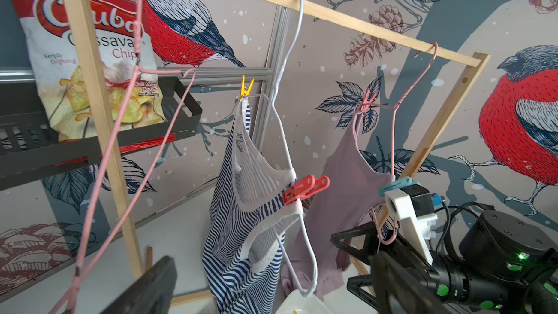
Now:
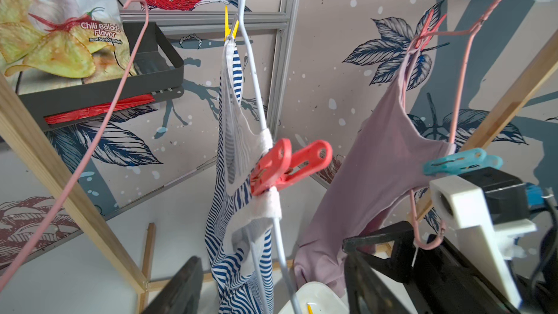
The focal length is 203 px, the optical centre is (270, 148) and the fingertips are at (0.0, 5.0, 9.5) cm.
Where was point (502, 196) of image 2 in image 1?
[420, 199]
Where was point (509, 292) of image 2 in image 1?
[427, 256]
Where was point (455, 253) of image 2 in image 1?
[402, 239]
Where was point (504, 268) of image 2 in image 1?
[424, 243]
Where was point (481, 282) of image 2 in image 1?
[414, 253]
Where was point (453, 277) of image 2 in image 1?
[400, 251]
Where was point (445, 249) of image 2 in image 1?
[397, 238]
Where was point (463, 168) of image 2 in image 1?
[400, 187]
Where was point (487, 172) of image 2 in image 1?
[412, 186]
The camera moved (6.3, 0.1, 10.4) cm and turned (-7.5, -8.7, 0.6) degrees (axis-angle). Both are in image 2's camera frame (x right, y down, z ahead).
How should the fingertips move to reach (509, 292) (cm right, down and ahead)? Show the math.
In image 1: (427, 256)
Lens distortion: small
Corrected for the turn = (427, 256) rotated by (7.5, 8.7, -0.6) degrees = (472, 234)
Disparity in y = 234 - 292 = -58 px
Pixels from centre = 234 - 148 = 86 px
Depth = (focal length * move down - pixels from centre * move ahead) / disparity = (203 * 0.1 - 86 * 10.4) / (-58) = (20.3 - 894.4) / (-58) = -874.1 / (-58) = 15.1 cm
Right of the camera ≈ 17.9 cm
Down from the camera ≈ 10.0 cm
From the fingertips = (right, down, depth) - fingertips = (17.9, 10.0, 15.1) - (0.0, 5.0, 9.5) = (17.9, 5.0, 5.6) cm
Would closing now pinch that exact spot? no
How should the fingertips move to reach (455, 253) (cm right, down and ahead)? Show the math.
In image 1: (402, 239)
Lens distortion: small
Corrected for the turn = (402, 239) rotated by (7.5, 8.7, -0.6) degrees = (443, 216)
Disparity in y = 216 - 253 = -37 px
Pixels from centre = 216 - 148 = 68 px
Depth = (focal length * move down - pixels from centre * move ahead) / disparity = (203 * 0.1 - 68 * 10.4) / (-37) = (20.3 - 707.2) / (-37) = -686.9 / (-37) = 18.6 cm
Right of the camera ≈ 17.1 cm
Down from the camera ≈ 9.0 cm
From the fingertips = (right, down, depth) - fingertips = (17.1, 9.0, 18.6) - (0.0, 5.0, 9.5) = (17.1, 4.0, 9.1) cm
Would closing now pinch that exact spot? no
